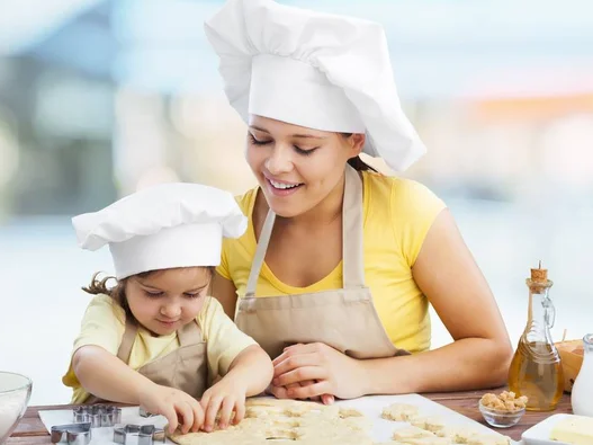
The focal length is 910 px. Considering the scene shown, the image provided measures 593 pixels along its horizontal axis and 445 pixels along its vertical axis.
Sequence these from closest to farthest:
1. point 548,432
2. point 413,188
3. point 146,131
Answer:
1. point 548,432
2. point 413,188
3. point 146,131

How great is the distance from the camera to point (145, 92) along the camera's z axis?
4.32m

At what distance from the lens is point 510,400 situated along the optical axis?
1.54 metres

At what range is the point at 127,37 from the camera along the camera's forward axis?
169 inches

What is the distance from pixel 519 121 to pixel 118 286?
340cm

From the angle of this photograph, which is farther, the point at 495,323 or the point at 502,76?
the point at 502,76

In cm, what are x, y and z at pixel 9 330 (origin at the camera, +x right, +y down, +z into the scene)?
(-138, 52, 437)

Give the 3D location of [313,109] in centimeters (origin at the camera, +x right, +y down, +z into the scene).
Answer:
(3, -23, 183)

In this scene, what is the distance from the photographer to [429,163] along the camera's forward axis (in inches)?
180

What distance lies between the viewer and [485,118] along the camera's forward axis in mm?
4759

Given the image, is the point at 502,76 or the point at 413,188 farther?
the point at 502,76

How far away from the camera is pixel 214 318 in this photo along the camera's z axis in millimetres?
1851

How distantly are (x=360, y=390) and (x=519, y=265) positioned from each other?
131 inches

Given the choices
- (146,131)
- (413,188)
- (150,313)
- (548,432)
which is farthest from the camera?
(146,131)

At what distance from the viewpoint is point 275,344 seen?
1952 mm

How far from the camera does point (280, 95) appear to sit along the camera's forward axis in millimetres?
1823

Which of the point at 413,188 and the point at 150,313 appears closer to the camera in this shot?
the point at 150,313

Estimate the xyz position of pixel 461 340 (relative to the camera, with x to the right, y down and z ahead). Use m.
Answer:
(0.35, 0.25, 1.92)

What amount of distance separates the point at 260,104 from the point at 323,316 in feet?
1.50

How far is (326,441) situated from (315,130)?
670 mm

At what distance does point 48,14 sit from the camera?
4345 millimetres

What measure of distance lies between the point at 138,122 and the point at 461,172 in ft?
5.48

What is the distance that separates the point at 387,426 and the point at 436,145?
10.5ft
